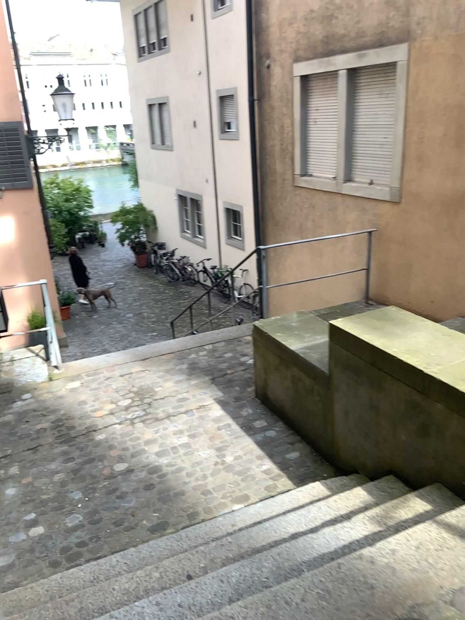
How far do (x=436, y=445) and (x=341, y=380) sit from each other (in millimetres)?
721

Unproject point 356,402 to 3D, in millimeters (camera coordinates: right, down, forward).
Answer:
(711, 564, 2957)

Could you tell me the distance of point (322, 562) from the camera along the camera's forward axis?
1.94 metres

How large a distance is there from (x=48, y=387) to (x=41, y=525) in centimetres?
177

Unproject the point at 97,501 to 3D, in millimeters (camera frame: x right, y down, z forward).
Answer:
(-819, 1205, 3150)

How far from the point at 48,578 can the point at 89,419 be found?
1.69 meters

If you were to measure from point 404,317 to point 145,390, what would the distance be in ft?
7.76

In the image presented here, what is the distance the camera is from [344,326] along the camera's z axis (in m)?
2.92

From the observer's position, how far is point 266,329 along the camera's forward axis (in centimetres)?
390

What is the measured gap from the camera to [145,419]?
13.2ft

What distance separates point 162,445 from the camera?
368 cm

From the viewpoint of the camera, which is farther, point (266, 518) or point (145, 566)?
point (266, 518)

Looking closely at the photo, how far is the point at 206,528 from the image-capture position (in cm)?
273

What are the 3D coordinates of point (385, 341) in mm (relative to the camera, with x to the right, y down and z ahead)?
(811, 202, 2734)

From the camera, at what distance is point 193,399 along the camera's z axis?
4266mm

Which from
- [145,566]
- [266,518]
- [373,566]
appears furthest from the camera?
[266,518]

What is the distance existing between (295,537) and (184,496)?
105 centimetres

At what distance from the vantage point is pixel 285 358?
355 cm

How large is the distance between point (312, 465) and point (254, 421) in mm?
689

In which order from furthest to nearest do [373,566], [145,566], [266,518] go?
[266,518] > [145,566] > [373,566]

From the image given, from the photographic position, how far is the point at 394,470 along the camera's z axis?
281 cm
